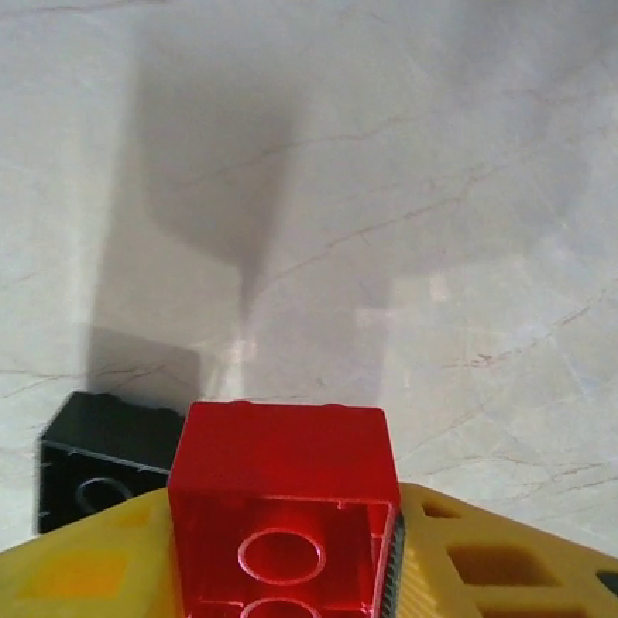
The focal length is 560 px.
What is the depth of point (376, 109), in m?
0.108
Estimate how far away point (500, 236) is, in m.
0.116
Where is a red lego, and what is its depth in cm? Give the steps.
Pixel: (285, 491)
Edge pixels: (174, 524), (392, 524)
Apparent size = 392 - 174 = 218 px
Physical size ≈ 3.0 cm
Distance = focal length × physical size / apparent size = 560 × 3.0 / 218 = 7.7 cm
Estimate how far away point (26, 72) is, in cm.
11.1
